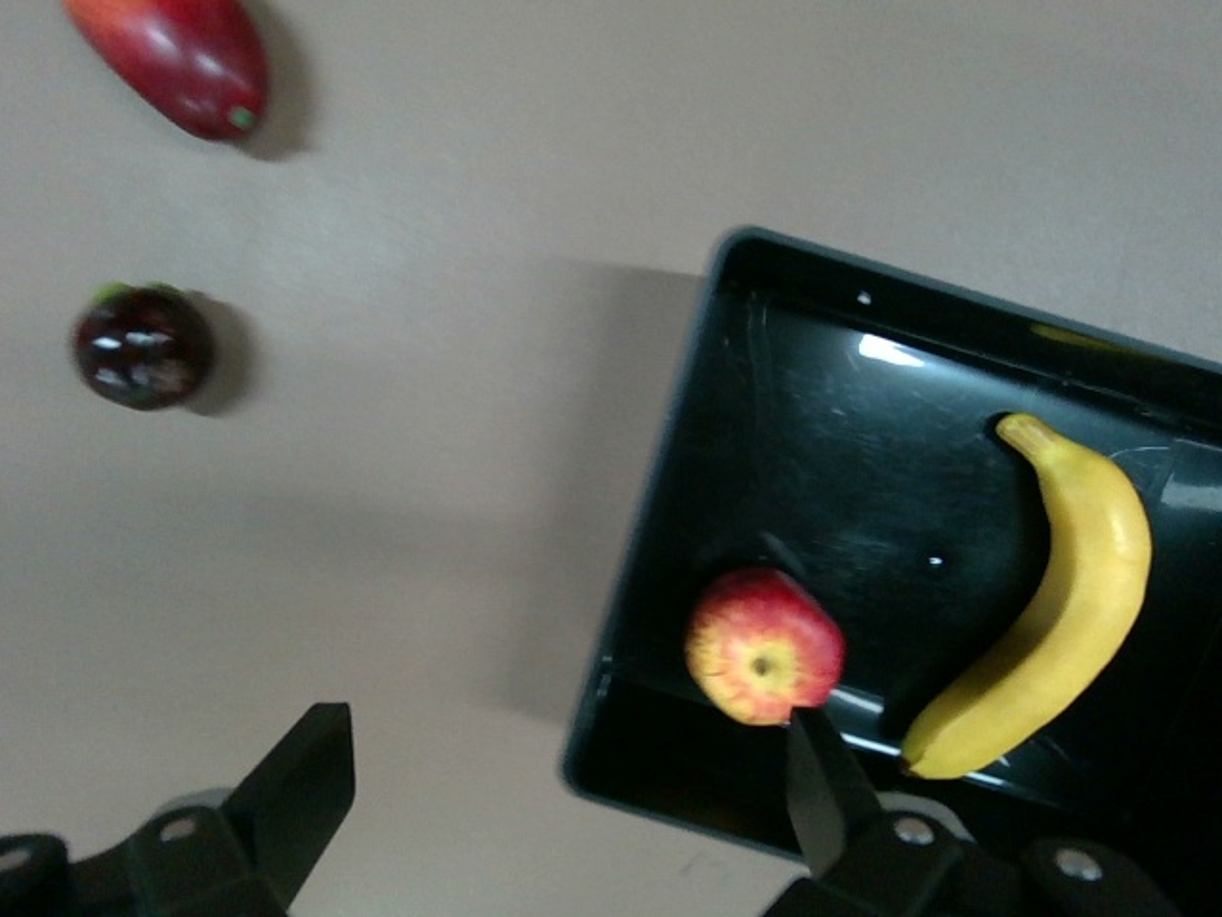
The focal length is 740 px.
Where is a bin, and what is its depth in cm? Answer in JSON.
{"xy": [659, 554], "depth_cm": 39.5}
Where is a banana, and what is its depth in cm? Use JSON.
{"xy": [1054, 604], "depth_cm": 35.7}
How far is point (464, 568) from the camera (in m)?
0.405
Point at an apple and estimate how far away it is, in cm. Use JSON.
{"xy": [762, 646], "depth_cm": 33.1}
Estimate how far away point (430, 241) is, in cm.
37.7
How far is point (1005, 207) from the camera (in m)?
0.356
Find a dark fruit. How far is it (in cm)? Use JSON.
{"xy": [142, 346], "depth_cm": 34.5}
